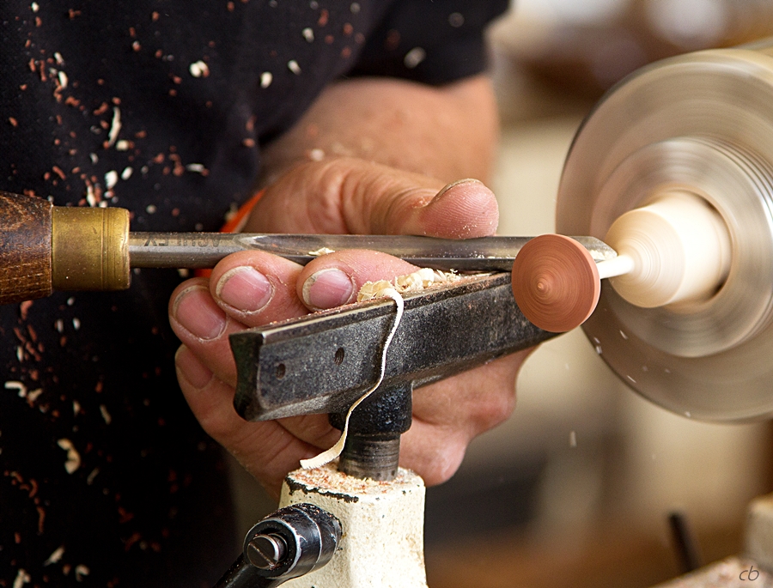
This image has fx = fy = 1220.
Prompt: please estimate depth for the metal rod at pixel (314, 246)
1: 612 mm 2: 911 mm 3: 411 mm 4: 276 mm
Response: 3: 411 mm

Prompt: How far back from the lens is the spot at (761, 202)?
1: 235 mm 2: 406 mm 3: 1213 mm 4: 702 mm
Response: 2: 406 mm

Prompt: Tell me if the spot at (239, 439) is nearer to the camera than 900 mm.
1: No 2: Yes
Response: 2: Yes

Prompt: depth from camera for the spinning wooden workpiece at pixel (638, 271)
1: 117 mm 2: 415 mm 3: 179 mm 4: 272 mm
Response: 2: 415 mm

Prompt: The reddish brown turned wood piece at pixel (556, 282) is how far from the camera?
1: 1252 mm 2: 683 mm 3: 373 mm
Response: 3: 373 mm

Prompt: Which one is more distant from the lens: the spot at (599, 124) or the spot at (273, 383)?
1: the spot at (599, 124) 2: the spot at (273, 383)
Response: 1: the spot at (599, 124)

